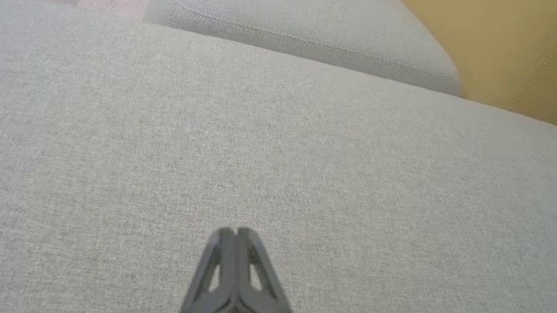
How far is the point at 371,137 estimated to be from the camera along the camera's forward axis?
0.36 meters

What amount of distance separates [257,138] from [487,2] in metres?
0.70

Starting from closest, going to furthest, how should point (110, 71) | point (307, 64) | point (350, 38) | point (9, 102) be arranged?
point (9, 102) < point (110, 71) < point (307, 64) < point (350, 38)

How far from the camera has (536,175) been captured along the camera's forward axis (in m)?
0.40

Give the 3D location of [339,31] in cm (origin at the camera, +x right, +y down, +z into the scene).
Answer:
(9.6, -19.9, 68.1)

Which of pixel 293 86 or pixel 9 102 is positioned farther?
pixel 293 86

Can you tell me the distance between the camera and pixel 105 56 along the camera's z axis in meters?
0.34

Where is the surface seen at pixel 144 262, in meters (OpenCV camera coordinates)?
(-0.070, 0.055, 0.196)

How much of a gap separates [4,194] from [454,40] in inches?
34.41

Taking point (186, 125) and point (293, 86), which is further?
point (293, 86)

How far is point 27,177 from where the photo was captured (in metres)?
0.21

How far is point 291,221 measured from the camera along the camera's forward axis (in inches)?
9.83

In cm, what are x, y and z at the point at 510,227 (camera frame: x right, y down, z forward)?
(17.7, 5.5, 31.7)

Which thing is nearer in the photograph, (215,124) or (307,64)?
(215,124)

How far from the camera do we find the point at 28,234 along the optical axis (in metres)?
0.19

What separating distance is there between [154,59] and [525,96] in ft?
2.11

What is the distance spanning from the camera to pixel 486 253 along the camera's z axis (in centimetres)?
28.5

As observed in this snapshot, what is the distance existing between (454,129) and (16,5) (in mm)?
460

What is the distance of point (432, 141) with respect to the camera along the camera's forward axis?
15.23 inches

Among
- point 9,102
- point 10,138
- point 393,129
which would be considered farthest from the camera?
point 393,129

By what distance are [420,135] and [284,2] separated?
1.293ft

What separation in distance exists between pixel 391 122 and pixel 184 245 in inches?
9.92

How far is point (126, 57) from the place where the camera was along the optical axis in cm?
34.8
